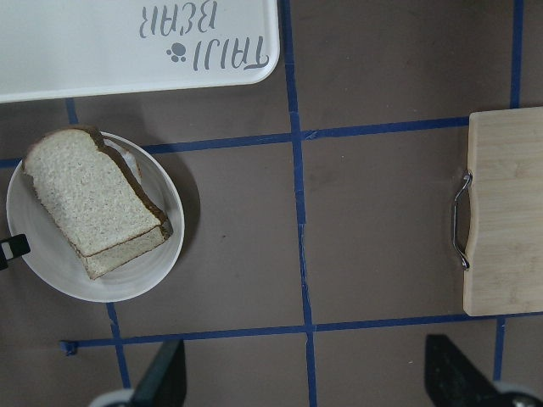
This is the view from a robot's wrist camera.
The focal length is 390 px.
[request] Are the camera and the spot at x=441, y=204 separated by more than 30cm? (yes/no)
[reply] Yes.
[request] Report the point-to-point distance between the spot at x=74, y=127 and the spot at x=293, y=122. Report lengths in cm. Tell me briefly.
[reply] ~22.8cm
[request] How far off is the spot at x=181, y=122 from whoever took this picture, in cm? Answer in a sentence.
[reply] I'd say 43.4cm.
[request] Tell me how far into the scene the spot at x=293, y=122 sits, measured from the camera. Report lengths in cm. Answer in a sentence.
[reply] That's 43.2cm.
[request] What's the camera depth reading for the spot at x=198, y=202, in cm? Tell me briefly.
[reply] 45.7cm.
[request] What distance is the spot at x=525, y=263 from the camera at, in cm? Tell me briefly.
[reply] 45.0cm.
